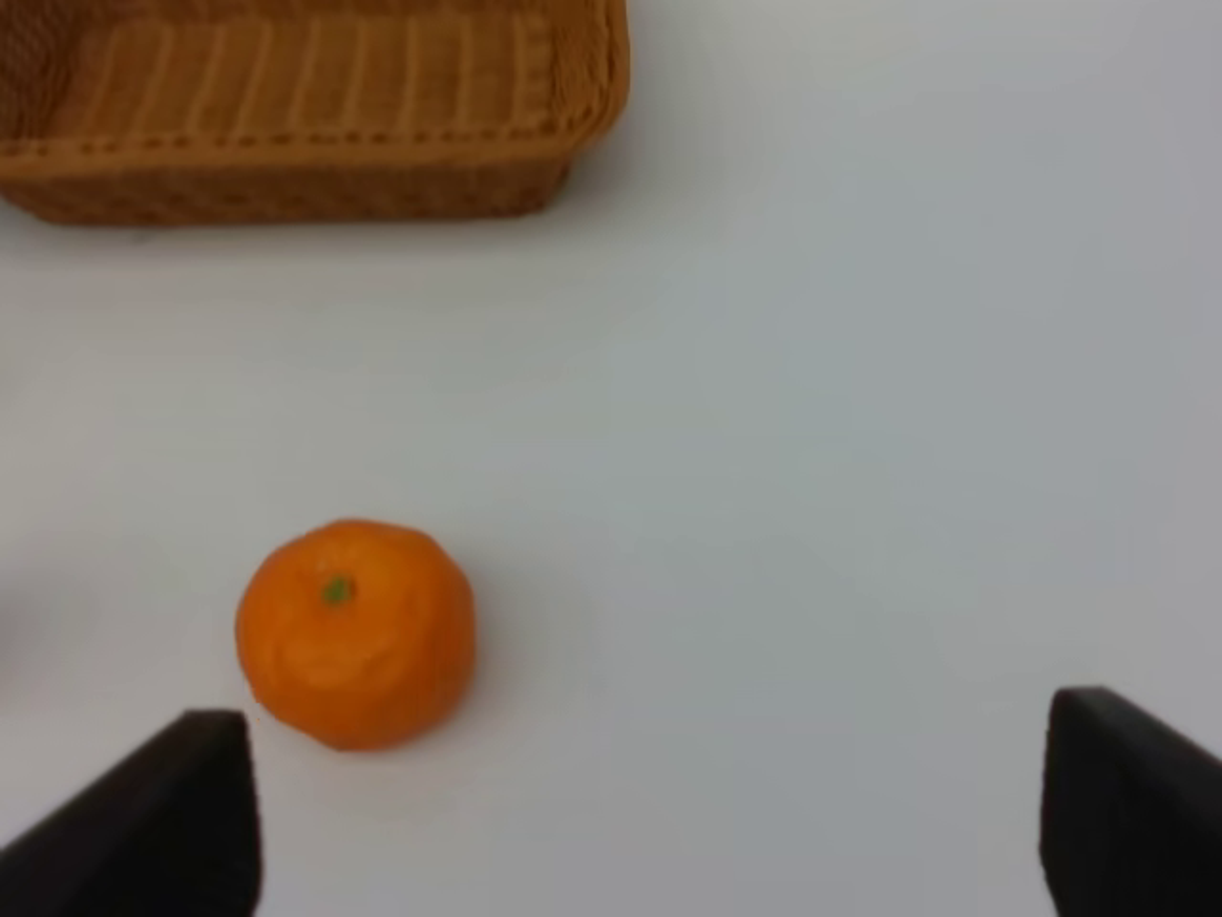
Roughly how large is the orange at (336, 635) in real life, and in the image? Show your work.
Real size ≈ 7.2 cm
Edge pixels: (235, 635), (474, 635)
Size in the image = 474 - 235 = 239 px
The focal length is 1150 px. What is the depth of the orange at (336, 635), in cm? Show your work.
Distance = focal length × real size / size in the image = 1150 × 7.2 / 239 = 34.6 cm
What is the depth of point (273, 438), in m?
0.446
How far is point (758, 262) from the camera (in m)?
0.490
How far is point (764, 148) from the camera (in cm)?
53.2
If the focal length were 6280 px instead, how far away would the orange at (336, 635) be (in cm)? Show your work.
Distance = focal length × real size / size in the image = 6280 × 7.2 / 239 = 189.2 cm
